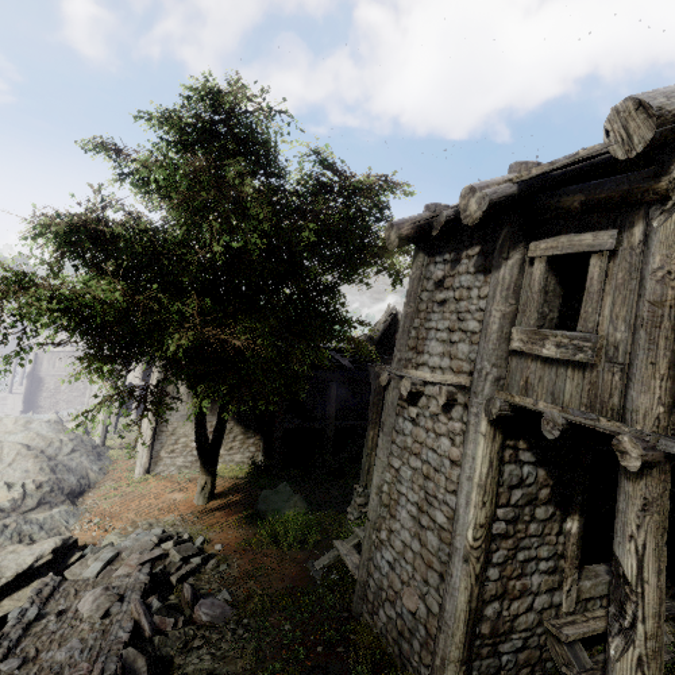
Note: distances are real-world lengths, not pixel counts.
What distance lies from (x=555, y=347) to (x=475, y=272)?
2.13 metres

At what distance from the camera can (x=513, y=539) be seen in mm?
6193

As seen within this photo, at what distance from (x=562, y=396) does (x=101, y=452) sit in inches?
900

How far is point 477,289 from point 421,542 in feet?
13.5

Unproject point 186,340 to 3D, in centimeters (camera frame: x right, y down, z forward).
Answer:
(-296, 4, 891)

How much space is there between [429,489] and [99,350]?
797cm

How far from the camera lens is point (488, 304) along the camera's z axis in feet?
20.3

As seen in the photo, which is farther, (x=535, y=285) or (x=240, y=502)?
(x=240, y=502)

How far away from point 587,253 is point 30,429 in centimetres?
2371

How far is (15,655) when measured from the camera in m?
7.41

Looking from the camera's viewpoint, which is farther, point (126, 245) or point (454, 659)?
point (126, 245)

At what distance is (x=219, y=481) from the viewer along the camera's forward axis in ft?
59.5

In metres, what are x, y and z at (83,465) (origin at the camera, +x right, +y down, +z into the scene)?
(-10.62, 5.31, 19.42)

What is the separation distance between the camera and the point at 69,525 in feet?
46.3

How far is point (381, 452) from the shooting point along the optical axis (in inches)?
334

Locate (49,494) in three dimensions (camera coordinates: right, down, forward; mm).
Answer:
(-9569, 5217, 15580)

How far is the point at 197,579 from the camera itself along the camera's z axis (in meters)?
10.7

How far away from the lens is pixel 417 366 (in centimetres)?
798

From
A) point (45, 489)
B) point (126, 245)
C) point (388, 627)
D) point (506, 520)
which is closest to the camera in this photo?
point (506, 520)

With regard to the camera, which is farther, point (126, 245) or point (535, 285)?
point (126, 245)

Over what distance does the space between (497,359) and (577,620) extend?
4.17m

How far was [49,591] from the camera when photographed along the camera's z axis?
30.0 ft

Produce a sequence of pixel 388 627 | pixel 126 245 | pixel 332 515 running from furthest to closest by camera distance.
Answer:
1. pixel 332 515
2. pixel 126 245
3. pixel 388 627
